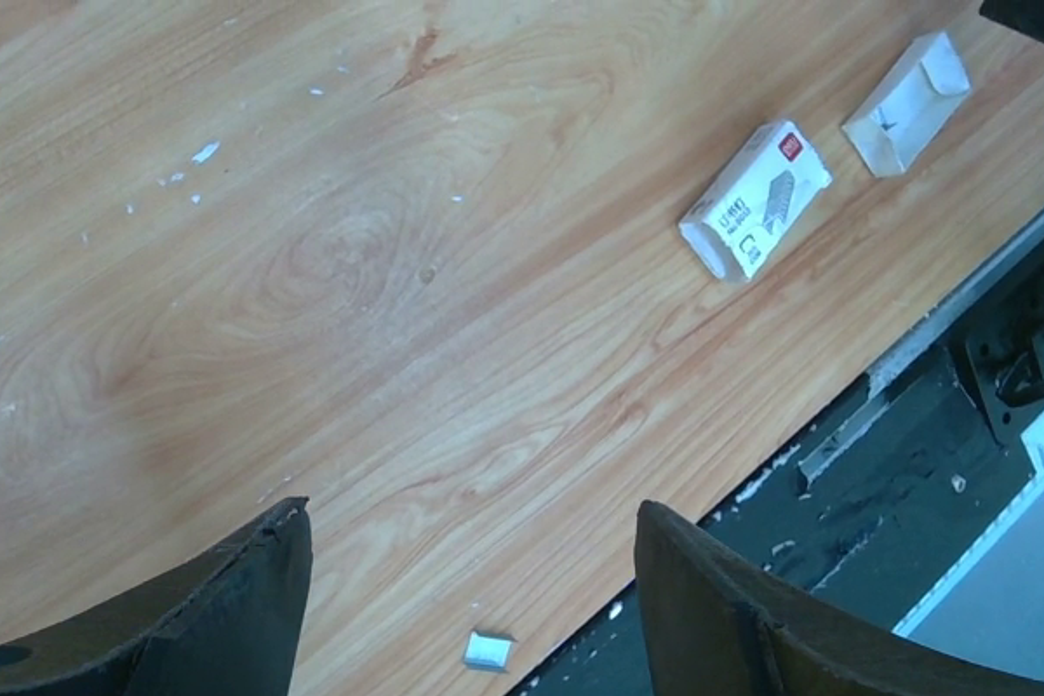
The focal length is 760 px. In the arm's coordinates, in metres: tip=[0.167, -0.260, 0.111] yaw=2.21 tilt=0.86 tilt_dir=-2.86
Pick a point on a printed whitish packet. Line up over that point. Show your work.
Printed whitish packet: at (759, 195)
Spot straight below the gripper: (348, 444)
Offset right in the picture: about 0.147 m
Offset up in the picture: about 0.090 m
Picture right, in the arm's axes = (cos(yaw), sin(yaw)) = (cos(2.21), sin(2.21)) = (-0.597, 0.803)
Picture up, in the arm's axes = (-sin(yaw), cos(yaw)) = (-0.803, -0.597)
Move = offset right * picture right + offset up * picture up = 0.147 * (-0.597, 0.803) + 0.090 * (-0.803, -0.597) = (-0.160, 0.064) m
New position = tip + move = (0.167, -0.260) + (-0.160, 0.064) = (0.007, -0.196) m
Length of the move = sqrt((-0.160)^2 + 0.064^2) = 0.172 m
Lined up before the move (within 0.02 m)? 0.172 >= 0.02, so no
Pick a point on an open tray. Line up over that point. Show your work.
Open tray: at (907, 105)
Spot straight below the gripper: (348, 444)
Offset right in the picture: about 0.227 m
Offset up in the picture: about 0.135 m
Picture right, in the arm's axes = (cos(yaw), sin(yaw)) = (cos(2.21), sin(2.21)) = (-0.597, 0.803)
Picture up, in the arm's axes = (-sin(yaw), cos(yaw)) = (-0.803, -0.597)
Move = offset right * picture right + offset up * picture up = 0.227 * (-0.597, 0.803) + 0.135 * (-0.803, -0.597) = (-0.244, 0.102) m
New position = tip + move = (0.167, -0.260) + (-0.244, 0.102) = (-0.077, -0.158) m
Length of the move = sqrt((-0.244)^2 + 0.102^2) = 0.264 m
Lined up before the move (within 0.02 m)? 0.264 >= 0.02, so no
